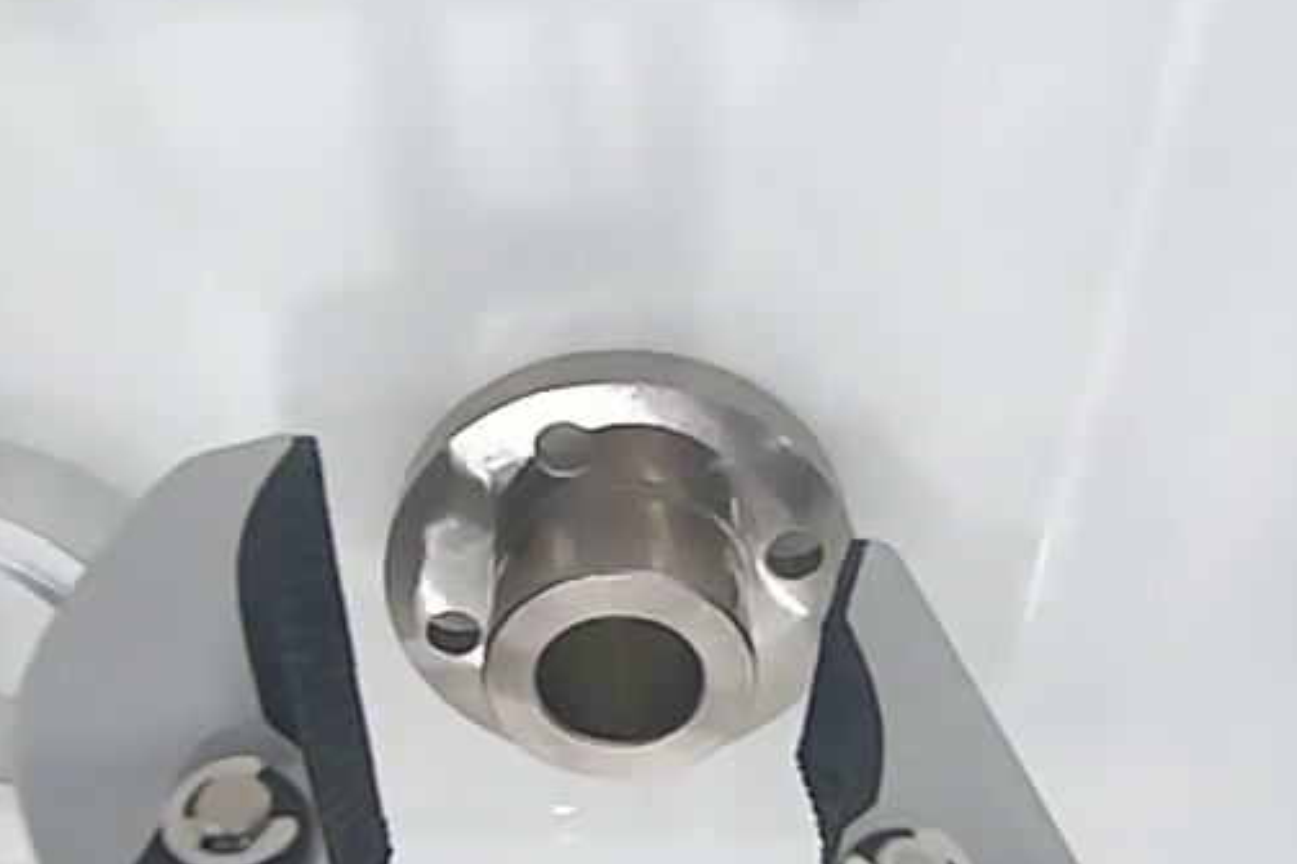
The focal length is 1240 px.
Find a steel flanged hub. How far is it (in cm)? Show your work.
Location: (617, 607)
Opposite edges: (551, 764), (674, 360)
Size in the image = sqrt((674 - 551)^2 + (764 - 360)^2) = 422 px
Real size ≈ 4.6 cm
Distance = focal length * real size / size in the image = 1240 * 4.6 / 422 = 13.5 cm
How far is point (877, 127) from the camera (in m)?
0.122
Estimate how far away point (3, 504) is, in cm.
13.9
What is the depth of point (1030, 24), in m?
0.117
